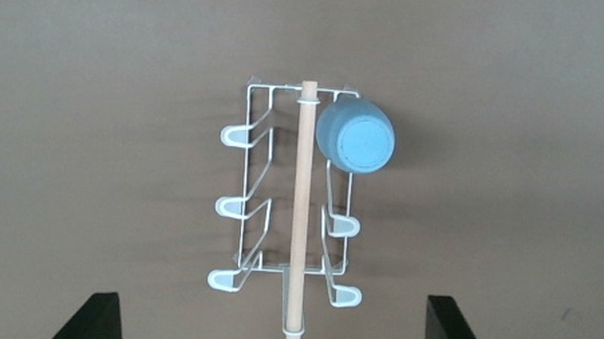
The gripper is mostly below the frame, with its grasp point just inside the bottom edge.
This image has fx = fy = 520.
Input: Estimate the gripper-frame move that brings the fingertips to the light blue cup located at [356, 138].
1. left 56 mm, down 28 mm, forward 307 mm
2. right 56 mm, down 28 mm, forward 307 mm
3. left 56 mm, up 28 mm, forward 307 mm
4. right 56 mm, up 28 mm, forward 307 mm
Output: 4
